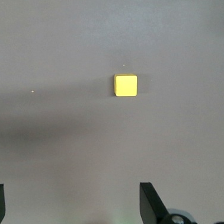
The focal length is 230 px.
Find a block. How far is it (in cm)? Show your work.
Position in the image: (125, 85)
Edge pixels: (114, 85), (137, 85)
Apparent size = 137 - 114 = 23 px
Actual size ≈ 5.4 cm
Depth = focal length × actual size / apparent size = 230 × 5.4 / 23 = 54.0 cm
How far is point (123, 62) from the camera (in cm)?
57.9
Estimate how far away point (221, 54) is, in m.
0.56
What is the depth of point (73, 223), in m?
0.70
